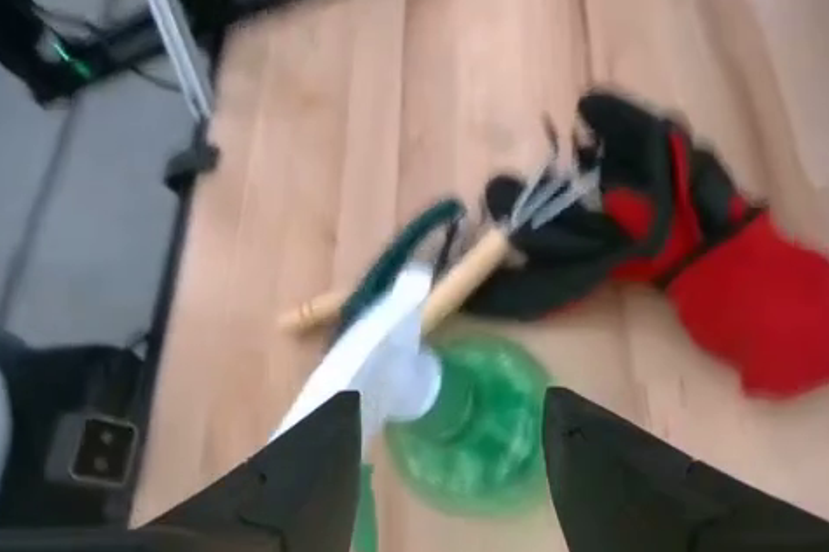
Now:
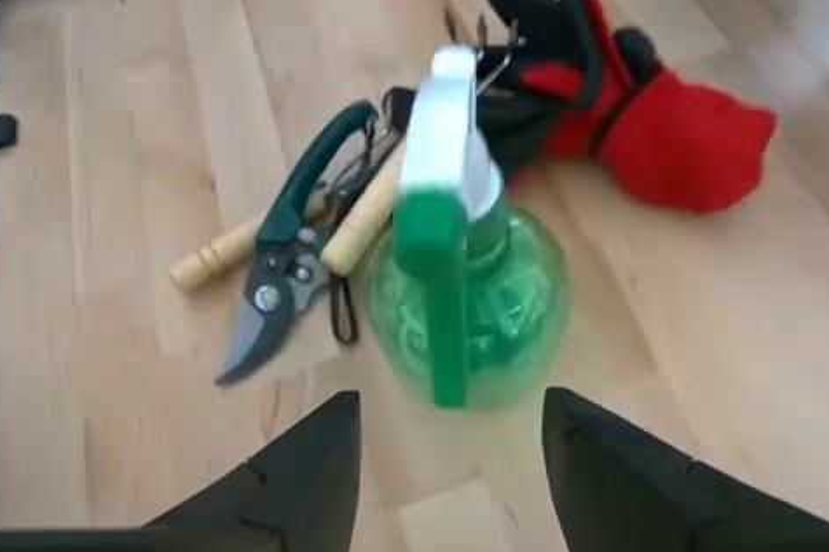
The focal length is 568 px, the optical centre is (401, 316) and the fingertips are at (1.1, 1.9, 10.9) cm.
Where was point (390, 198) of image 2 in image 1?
[452, 298]
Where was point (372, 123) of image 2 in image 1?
[456, 220]
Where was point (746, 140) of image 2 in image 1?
[827, 328]
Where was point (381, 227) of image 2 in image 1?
[442, 320]
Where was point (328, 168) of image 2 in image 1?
[409, 257]
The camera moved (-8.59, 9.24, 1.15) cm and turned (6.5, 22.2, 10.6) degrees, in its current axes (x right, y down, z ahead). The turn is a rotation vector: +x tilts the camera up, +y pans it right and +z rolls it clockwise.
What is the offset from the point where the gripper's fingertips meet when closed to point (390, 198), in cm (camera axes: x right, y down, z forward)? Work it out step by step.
Same point in image 1: (452, 298)
Lens distortion: small
Without the rotation = (452, 298) rotated by (-6.5, -22.2, -10.6) degrees = (229, 375)
Disparity in y = 375 − 198 = 177 px
Pixels from centre = 375 − 316 = 59 px
Depth = (focal length × move down − pixels from centre × move ahead) ÷ disparity = (568 × 9.24 − 59 × 1.15) ÷ 177 = (5248.32 − 67.85) ÷ 177 = 5180.47 ÷ 177 = 29.3 cm
Right of the camera = (x − centre x) × depth ÷ focal length = (390 − 401) × 29.3 ÷ 568 = -0.6 cm
Down from the camera = (y − centre y) × depth ÷ focal length = (198 − 316) × 29.3 ÷ 568 = -6.1 cm
Offset = (right, down, depth) − fingertips = (-0.6, -6.1, 29.3) − (1.1, 1.9, 10.9) = (-1.7, -8.0, 18.4) cm
Is that point where the fingertips would close? no
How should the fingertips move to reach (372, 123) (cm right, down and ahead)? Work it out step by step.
Same point in image 1: (456, 220)
Lens distortion: small
Without the rotation = (456, 220) rotated by (-6.5, -22.2, -10.6) degrees = (219, 295)
Disparity in y = 295 − 123 = 172 px
Pixels from centre = 295 − 316 = -21 px
Depth = (focal length × move down − pixels from centre × move ahead) ÷ disparity = (568 × 9.24 − (-21) × 1.15) ÷ 172 = (5248.32 − (-24.15)) ÷ 172 = 5272.47 ÷ 172 = 30.7 cm
Right of the camera = (x − centre x) × depth ÷ focal length = (372 − 401) × 30.7 ÷ 568 = -1.6 cm
Down from the camera = (y − centre y) × depth ÷ focal length = (123 − 316) × 30.7 ÷ 568 = -10.4 cm
Offset = (right, down, depth) − fingertips = (-1.6, -10.4, 30.7) − (1.1, 1.9, 10.9) = (-2.7, -12.3, 19.8) cm
Is that point where the fingertips would close? no
